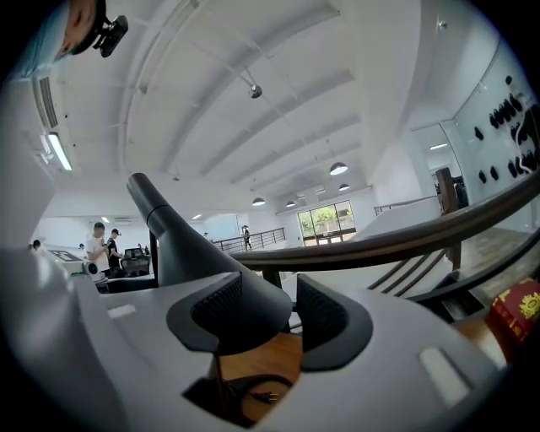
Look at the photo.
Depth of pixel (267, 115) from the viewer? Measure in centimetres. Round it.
268 centimetres

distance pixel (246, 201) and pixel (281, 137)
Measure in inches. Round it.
133 inches

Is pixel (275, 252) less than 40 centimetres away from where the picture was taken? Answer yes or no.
no

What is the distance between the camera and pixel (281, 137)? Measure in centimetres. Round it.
344 centimetres

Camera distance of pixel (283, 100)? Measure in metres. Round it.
2.27 metres

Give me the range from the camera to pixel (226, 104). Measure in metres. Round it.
2.08 metres

